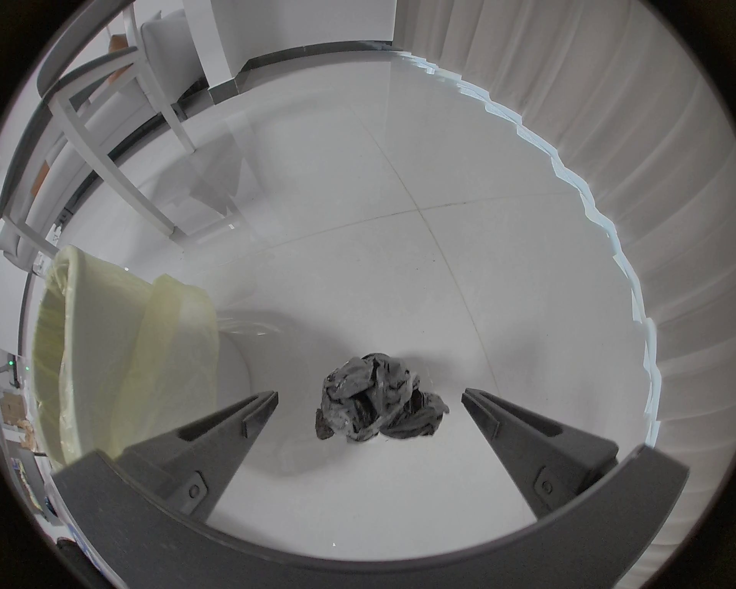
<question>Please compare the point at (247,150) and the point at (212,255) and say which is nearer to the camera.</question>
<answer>point at (212,255)</answer>
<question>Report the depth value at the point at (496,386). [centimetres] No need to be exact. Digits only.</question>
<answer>26</answer>
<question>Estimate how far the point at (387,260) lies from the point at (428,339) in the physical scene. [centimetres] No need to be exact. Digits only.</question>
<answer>14</answer>
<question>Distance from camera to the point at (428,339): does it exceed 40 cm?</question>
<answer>No.</answer>
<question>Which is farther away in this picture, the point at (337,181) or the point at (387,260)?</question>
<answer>point at (337,181)</answer>
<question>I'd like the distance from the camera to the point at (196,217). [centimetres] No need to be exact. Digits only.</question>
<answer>34</answer>
